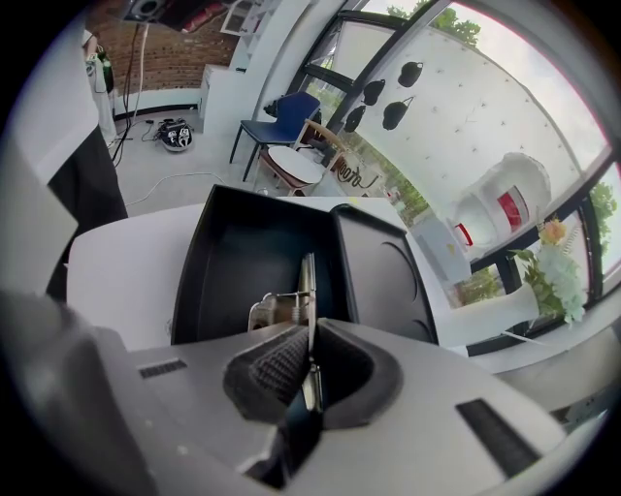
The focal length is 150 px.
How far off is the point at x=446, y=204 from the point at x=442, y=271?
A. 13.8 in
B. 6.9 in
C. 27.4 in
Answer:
C
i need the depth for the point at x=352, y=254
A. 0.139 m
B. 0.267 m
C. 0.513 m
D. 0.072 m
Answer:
A
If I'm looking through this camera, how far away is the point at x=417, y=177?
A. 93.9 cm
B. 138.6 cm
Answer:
A
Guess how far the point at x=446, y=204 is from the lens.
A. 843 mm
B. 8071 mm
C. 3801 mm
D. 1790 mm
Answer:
A
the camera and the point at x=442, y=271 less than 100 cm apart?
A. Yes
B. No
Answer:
A
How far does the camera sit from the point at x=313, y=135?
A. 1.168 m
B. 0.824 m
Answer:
A
